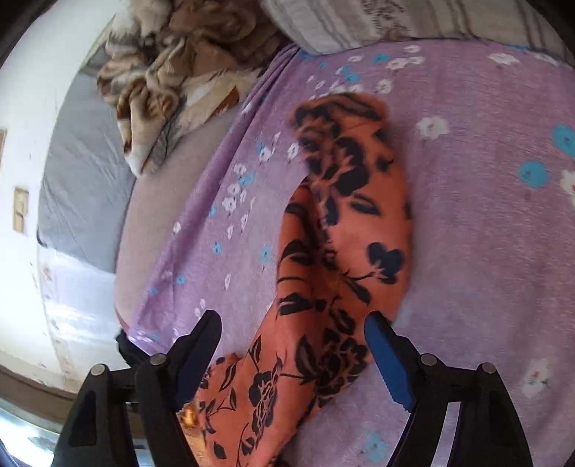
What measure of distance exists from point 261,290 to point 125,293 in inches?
17.14

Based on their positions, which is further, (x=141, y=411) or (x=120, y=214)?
(x=120, y=214)

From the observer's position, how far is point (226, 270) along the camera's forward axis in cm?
31.4

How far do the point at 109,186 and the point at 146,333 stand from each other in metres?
0.379

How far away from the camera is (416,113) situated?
136 mm

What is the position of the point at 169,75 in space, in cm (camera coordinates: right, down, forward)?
(-21.3, -29.1, 29.7)

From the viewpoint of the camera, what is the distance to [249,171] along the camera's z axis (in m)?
0.320

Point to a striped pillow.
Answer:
[379, 13]

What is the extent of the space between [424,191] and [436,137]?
4.2cm

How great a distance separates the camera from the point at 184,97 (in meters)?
0.323

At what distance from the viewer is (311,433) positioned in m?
0.124

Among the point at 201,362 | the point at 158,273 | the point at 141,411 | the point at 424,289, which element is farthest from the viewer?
the point at 158,273

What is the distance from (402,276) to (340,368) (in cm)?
7.0

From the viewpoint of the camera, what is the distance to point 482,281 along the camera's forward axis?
8.2 centimetres

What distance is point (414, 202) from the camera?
12.6 cm

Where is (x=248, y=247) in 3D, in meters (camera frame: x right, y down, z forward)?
(-0.049, 0.017, 0.282)

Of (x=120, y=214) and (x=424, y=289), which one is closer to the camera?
(x=424, y=289)

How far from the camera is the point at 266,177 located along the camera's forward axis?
286 mm

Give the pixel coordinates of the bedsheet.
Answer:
[491, 230]
